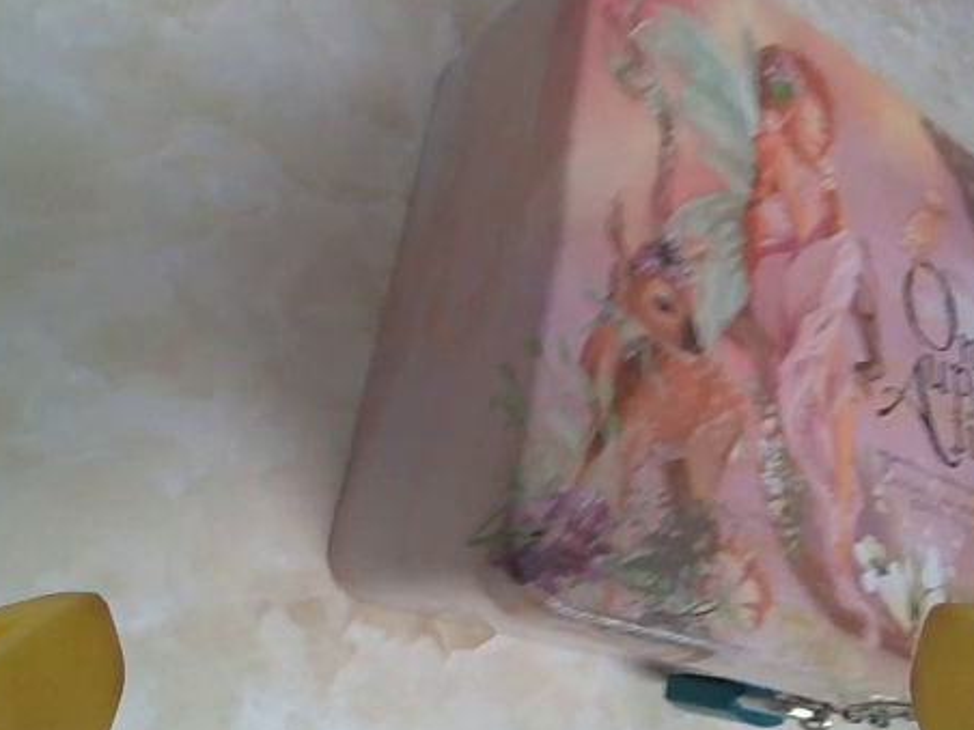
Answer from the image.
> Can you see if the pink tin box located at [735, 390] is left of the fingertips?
no
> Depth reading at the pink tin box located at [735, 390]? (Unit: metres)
0.189
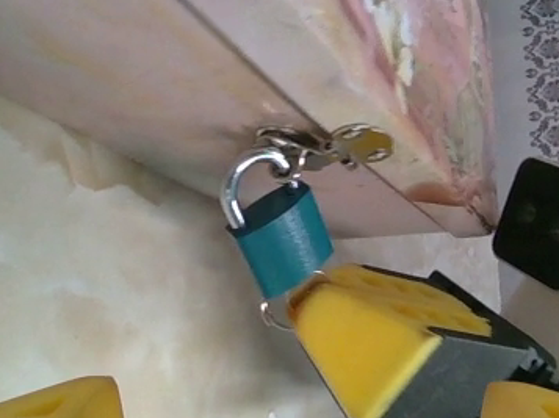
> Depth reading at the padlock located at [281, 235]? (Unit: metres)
0.162
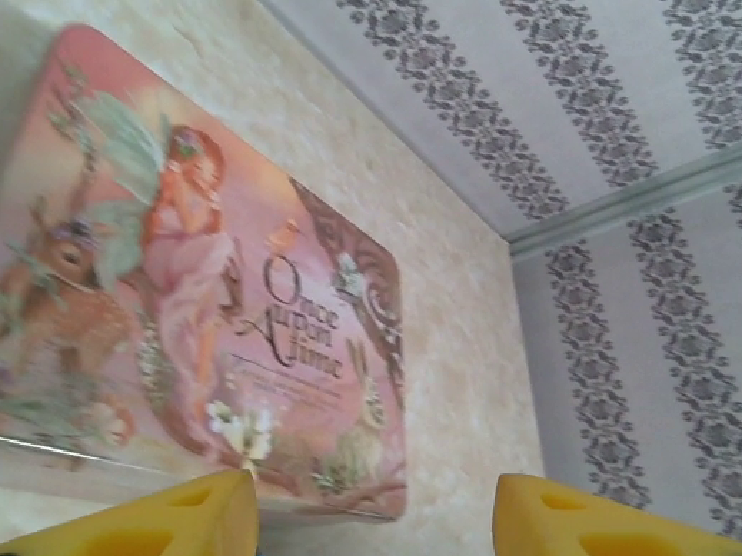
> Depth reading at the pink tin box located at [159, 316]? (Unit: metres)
0.224
